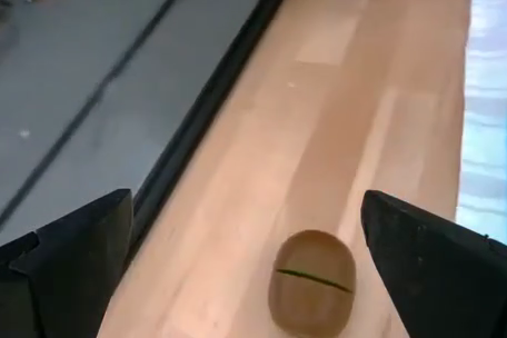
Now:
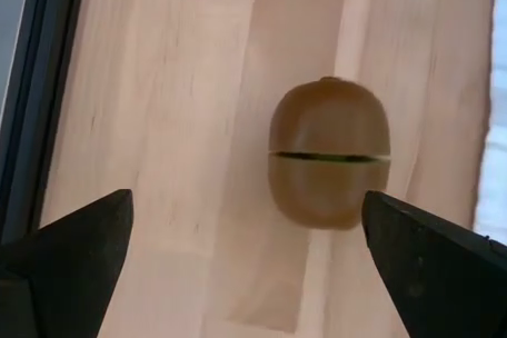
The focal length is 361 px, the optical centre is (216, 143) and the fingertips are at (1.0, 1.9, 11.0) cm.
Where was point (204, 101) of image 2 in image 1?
[244, 237]
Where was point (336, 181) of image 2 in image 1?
[313, 295]
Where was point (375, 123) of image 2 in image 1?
[344, 266]
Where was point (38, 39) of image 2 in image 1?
[156, 179]
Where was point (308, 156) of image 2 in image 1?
[296, 273]
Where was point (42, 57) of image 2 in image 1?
[155, 189]
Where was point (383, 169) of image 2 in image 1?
[347, 299]
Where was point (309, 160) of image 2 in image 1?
[296, 276]
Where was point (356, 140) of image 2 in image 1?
[330, 272]
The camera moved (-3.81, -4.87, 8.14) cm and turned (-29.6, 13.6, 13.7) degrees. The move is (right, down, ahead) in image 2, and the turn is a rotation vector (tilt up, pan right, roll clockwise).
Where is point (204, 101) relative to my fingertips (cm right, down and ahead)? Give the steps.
Match in image 1: (244, 237)
Lens distortion: small
With the camera's turn undone = (244, 237) rotated by (29.6, -13.6, -13.7) degrees = (155, 48)
Disparity in y = 48 − 101 = -53 px
Pixels from centre = 48 − 143 = -95 px
Depth = (focal length × move down − pixels from centre × move ahead) ÷ disparity = (361 × (-4.87) − (-95) × 8.14) ÷ (-53) = (-1758.07 − (-773.3)) ÷ (-53) = -984.77 ÷ (-53) = 18.6 cm
Right of the camera = (x − centre x) × depth ÷ focal length = (204 − 216) × 18.6 ÷ 361 = -0.6 cm
Down from the camera = (y − centre y) × depth ÷ focal length = (101 − 143) × 18.6 ÷ 361 = -2.2 cm
Offset = (right, down, depth) − fingertips = (-0.6, -2.2, 18.6) − (1.0, 1.9, 11.0) = (-1.6, -4.1, 7.6) cm
Would closing now pinch that exact spot? no
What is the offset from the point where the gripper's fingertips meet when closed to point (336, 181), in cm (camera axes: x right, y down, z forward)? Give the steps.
Match in image 1: (313, 295)
Lens distortion: small
With the camera's turn undone = (313, 295) rotated by (29.6, -13.6, -13.7) degrees = (229, 85)
Disparity in x = 229 − 336 = -107 px
Pixels from centre = 229 − 216 = 13 px
Depth = (focal length × move right − pixels from centre × move ahead) ÷ disparity = (361 × (-3.81) − 13 × 8.14) ÷ (-107) = (-1375.41 − 105.82) ÷ (-107) = -1481.23 ÷ (-107) = 13.8 cm
Right of the camera = (x − centre x) × depth ÷ focal length = (336 − 216) × 13.8 ÷ 361 = 4.6 cm
Down from the camera = (y − centre y) × depth ÷ focal length = (181 − 143) × 13.8 ÷ 361 = 1.5 cm
Offset = (right, down, depth) − fingertips = (4.6, 1.5, 13.8) − (1.0, 1.9, 11.0) = (3.6, -0.4, 2.8) cm
Would closing now pinch that exact spot? no
